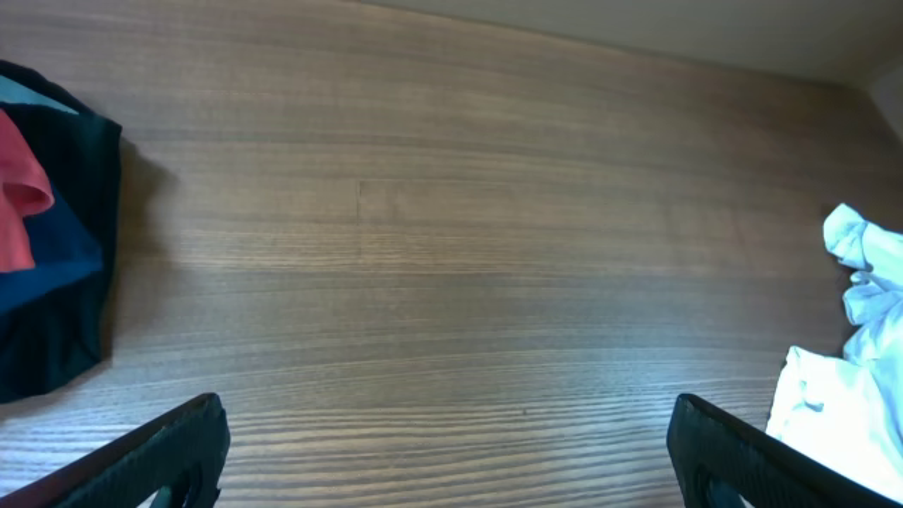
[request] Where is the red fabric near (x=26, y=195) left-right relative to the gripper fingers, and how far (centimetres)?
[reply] Left by 24.5 centimetres
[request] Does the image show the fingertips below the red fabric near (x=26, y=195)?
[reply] Yes
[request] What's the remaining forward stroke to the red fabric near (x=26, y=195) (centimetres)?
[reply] Approx. 17.8 centimetres
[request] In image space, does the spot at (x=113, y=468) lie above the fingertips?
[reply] No
